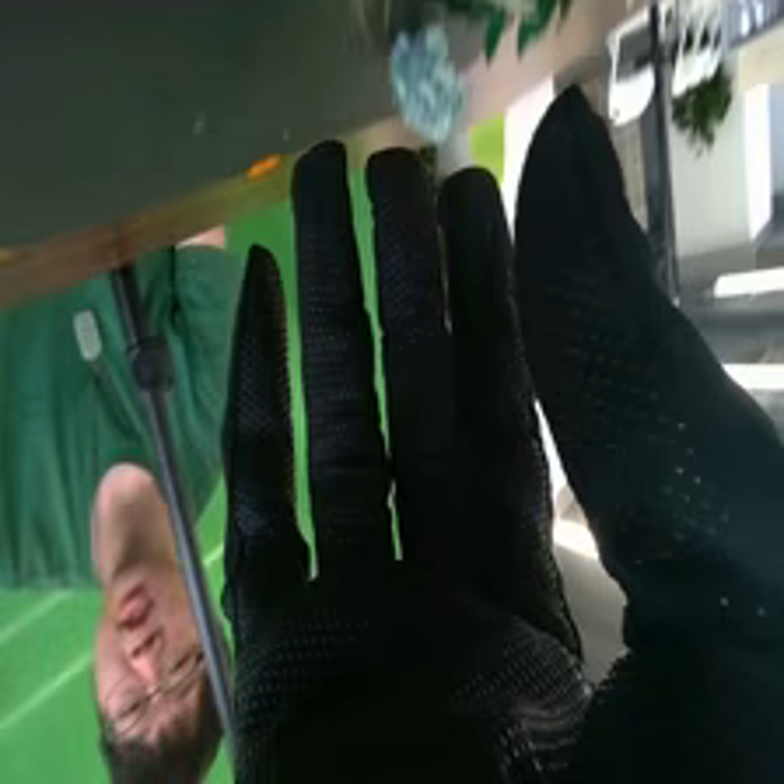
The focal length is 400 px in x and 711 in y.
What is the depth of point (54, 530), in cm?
58.4
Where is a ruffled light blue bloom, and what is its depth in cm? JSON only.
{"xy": [428, 89], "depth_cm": 19.5}
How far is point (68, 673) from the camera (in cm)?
102.8
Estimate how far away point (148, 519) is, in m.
0.623
